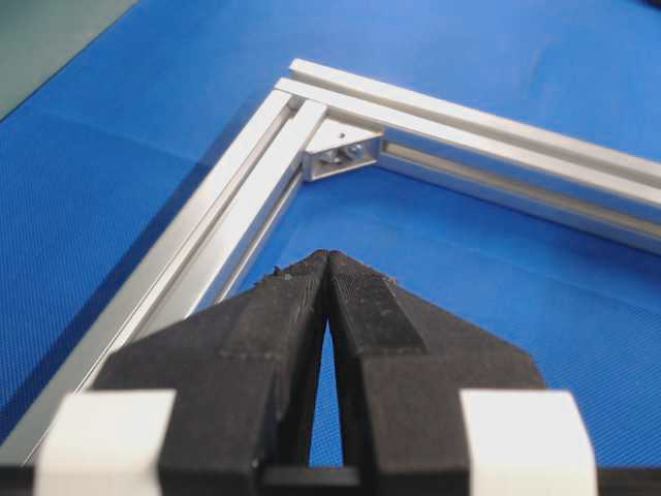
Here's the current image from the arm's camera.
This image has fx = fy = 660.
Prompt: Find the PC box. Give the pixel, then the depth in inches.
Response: not in view

Prompt: Does the corner bracket fall at a range of less than 7 in from the camera? (yes/no)
Response: no

